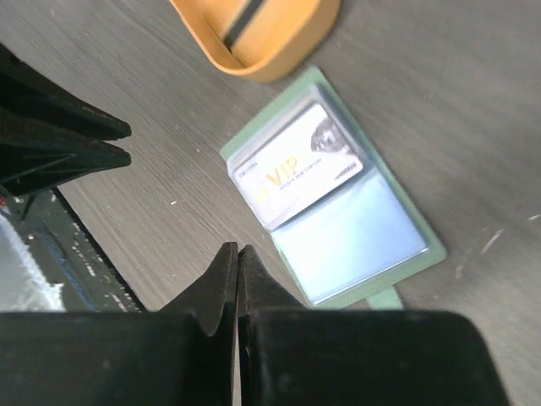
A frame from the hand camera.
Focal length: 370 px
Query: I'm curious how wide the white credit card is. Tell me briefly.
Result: Close to 55 millimetres.
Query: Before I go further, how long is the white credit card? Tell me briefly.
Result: Maybe 87 millimetres.
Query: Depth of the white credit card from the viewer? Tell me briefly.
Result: Close to 255 millimetres.
